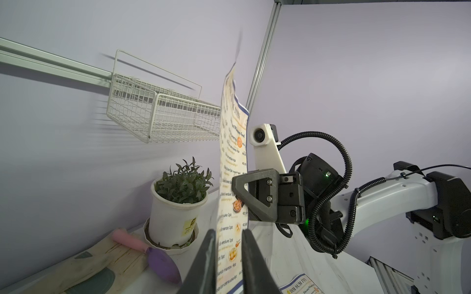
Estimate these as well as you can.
<question>what's the forward distance to the menu @ (233, 213) from the fingertips along the approach axis</question>
<answer>6.6 cm ahead.</answer>
<question>what in-plane offset gets the end effector aligned with the pink-purple trowel in the wrist cam view</question>
<answer>You'd go 16.6 cm to the left and 31.9 cm down.</answer>
<question>How far away along the pointing direction is the pink-purple trowel from the gripper fingertips?</question>
<answer>16.7 cm.</answer>
<question>The potted plant on the left side of the tool? Write 1 for yes and 0 for no.</question>
<answer>1</answer>
